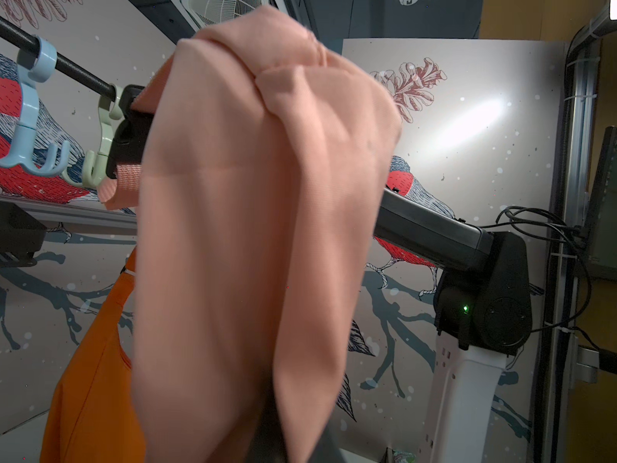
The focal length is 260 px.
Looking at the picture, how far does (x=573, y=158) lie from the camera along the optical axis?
1.892ft

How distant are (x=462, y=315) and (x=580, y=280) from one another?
16.99 inches

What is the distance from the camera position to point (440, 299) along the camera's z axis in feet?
1.212

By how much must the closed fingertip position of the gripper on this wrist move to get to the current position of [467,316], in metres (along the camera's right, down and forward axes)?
(0.191, 0.044, 0.223)

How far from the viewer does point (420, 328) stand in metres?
0.630

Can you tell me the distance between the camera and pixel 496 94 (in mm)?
625

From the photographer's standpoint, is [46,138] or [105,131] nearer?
[105,131]

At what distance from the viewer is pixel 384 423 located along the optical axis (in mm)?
643

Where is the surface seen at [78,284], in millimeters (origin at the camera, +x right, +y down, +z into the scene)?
(-569, 124, 603)

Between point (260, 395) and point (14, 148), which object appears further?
point (14, 148)

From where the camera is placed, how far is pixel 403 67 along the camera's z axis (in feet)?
2.146

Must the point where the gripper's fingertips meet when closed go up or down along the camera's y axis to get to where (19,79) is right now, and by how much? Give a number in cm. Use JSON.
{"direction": "up", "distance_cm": 19.0}

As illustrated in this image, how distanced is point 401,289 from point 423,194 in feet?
0.720

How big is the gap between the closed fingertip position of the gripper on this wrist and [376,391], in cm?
65.6

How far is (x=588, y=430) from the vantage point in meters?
0.567

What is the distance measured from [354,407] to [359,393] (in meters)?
0.037

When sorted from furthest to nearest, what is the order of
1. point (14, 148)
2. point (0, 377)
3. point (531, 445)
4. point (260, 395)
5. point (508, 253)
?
point (531, 445) > point (0, 377) > point (508, 253) > point (14, 148) > point (260, 395)

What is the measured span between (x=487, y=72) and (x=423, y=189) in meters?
0.287

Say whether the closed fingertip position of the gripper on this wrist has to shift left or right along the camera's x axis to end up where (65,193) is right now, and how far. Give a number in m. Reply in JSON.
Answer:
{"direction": "left", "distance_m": 0.549}

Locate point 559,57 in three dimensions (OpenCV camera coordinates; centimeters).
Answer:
(55.4, -36.2, 61.0)

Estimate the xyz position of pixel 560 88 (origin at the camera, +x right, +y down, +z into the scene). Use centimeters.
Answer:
(55.2, -29.5, 60.7)

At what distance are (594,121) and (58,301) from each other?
4.026ft

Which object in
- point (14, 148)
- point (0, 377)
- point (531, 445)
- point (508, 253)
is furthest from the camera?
point (531, 445)

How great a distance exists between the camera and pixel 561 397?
563mm

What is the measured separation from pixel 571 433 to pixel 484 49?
79.1 cm

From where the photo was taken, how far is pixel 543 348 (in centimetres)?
58.2

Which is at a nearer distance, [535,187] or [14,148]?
[14,148]
